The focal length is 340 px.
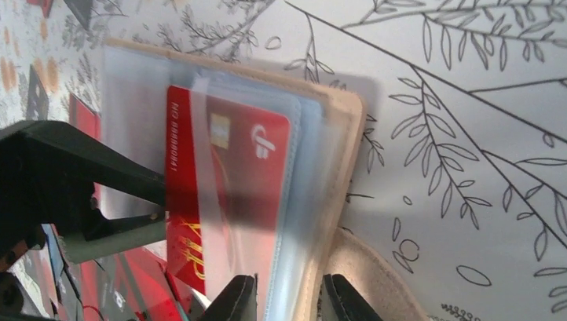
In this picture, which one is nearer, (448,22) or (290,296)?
(448,22)

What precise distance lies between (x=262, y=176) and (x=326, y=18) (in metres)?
0.05

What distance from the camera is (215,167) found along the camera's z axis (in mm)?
123

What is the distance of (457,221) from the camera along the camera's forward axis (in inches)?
3.25

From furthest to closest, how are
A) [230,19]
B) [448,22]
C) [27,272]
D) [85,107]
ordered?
[27,272] → [85,107] → [230,19] → [448,22]

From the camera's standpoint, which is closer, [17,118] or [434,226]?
[434,226]

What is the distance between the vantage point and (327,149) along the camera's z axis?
0.10 meters

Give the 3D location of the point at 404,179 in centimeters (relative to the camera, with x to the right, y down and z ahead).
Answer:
(3.3, 0.5, 9.1)

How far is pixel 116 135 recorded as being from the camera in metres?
0.18

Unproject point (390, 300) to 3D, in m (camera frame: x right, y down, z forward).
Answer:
(0.031, 0.041, 0.096)

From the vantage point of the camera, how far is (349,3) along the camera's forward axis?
95mm

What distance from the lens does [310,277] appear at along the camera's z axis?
0.11 meters

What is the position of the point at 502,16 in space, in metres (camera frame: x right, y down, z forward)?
(0.047, -0.031, 0.072)

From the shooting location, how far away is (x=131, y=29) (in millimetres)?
182

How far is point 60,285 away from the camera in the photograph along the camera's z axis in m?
0.35

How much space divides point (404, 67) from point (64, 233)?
6.36 inches

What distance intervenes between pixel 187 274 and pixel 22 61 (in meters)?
0.33

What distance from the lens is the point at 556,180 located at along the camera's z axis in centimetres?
6.9

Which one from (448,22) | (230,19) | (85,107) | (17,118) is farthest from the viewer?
(17,118)

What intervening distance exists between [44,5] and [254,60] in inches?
9.87

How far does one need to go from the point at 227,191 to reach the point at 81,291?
273 millimetres

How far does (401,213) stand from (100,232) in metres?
0.14
